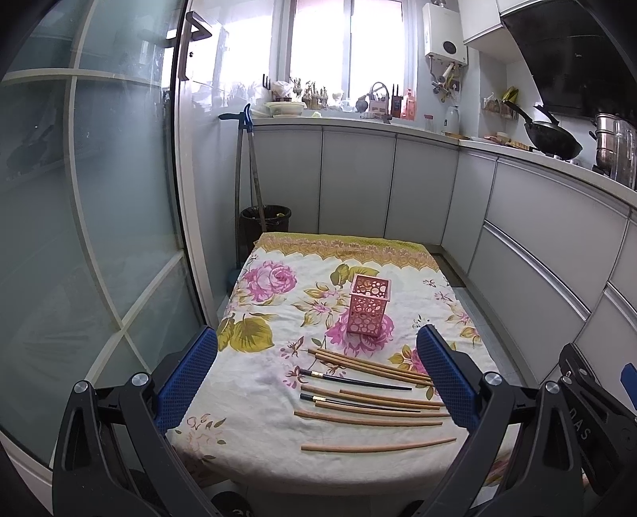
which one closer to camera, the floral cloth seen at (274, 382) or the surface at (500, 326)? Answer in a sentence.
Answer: The floral cloth seen at (274, 382) is closer.
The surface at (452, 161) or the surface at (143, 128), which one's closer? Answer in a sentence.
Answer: The surface at (143, 128) is nearer the lens.
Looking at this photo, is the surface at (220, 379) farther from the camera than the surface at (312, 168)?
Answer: No.
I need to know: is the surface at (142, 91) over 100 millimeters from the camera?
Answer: Yes.
